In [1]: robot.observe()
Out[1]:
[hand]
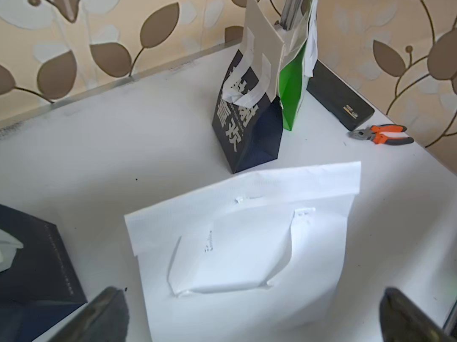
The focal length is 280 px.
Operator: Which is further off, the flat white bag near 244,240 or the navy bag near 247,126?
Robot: the navy bag
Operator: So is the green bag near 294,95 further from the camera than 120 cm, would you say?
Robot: nope
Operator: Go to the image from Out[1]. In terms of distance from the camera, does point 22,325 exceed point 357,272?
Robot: nope
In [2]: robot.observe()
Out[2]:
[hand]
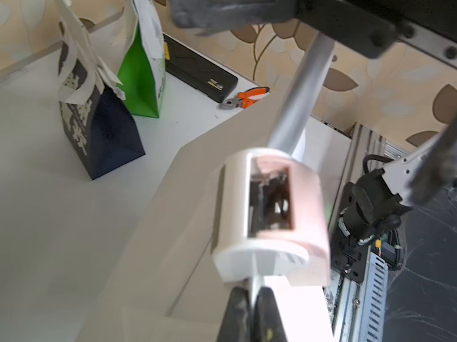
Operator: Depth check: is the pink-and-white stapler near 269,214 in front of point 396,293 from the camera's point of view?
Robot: yep
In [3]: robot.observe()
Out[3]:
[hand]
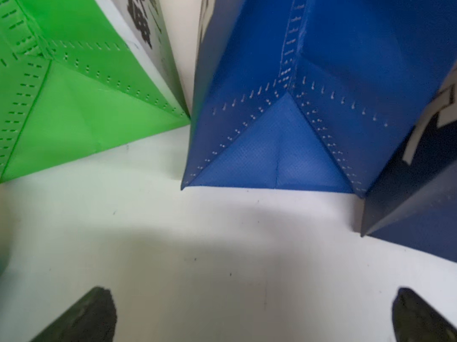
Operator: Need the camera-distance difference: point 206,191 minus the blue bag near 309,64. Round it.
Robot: about 5 cm
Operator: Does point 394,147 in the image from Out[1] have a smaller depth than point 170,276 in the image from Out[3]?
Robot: nope
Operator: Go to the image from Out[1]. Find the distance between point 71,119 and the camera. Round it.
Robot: about 55 cm
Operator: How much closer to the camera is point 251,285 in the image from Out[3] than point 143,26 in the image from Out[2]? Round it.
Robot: 34 cm
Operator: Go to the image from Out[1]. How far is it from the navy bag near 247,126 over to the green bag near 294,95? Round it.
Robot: about 16 cm
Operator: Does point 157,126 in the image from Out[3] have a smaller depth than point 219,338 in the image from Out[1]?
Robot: yep
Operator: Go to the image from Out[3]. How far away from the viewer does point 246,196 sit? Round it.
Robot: about 16 cm
